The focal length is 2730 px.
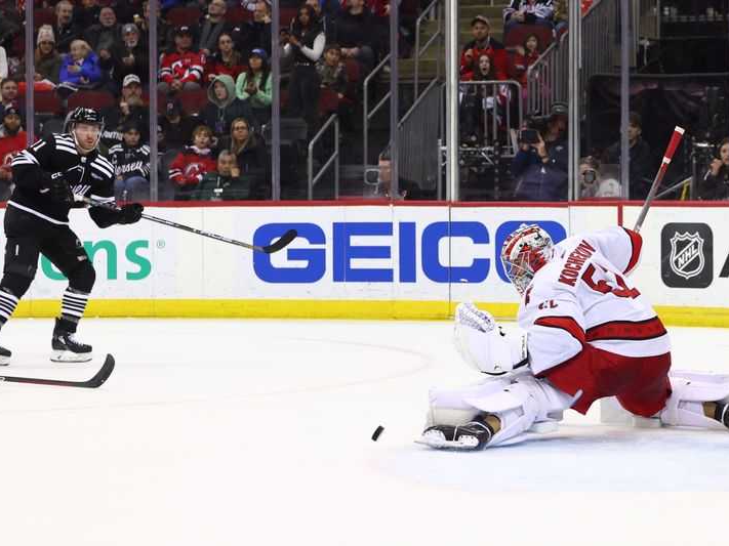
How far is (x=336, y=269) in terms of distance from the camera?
18984mm

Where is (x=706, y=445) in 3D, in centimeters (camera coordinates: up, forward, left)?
(-54, 850, -107)

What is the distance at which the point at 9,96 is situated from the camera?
67.4 feet

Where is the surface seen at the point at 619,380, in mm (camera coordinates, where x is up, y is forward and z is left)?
(-336, 8500, -796)

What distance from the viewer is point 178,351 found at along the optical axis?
585 inches

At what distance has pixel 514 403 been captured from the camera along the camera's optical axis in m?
8.28

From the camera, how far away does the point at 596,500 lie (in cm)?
686

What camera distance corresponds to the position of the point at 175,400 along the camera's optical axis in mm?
10945

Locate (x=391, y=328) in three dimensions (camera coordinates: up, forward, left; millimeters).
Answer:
(-359, 17656, -173)

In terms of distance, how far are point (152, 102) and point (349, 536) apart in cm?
1390

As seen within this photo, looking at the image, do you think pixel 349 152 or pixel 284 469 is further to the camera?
pixel 349 152

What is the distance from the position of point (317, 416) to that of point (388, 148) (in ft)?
29.9

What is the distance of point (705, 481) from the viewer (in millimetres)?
7313

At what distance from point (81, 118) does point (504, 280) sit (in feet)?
19.5

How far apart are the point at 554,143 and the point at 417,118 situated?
1.01m

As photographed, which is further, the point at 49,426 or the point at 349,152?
the point at 349,152

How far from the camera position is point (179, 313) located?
63.3 feet

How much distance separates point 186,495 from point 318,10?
45.4 feet

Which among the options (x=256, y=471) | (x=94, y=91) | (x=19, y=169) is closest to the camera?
(x=256, y=471)

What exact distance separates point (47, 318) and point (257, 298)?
4.91ft

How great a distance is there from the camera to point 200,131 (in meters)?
20.0

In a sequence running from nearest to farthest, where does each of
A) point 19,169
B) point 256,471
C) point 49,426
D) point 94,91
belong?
point 256,471, point 49,426, point 19,169, point 94,91
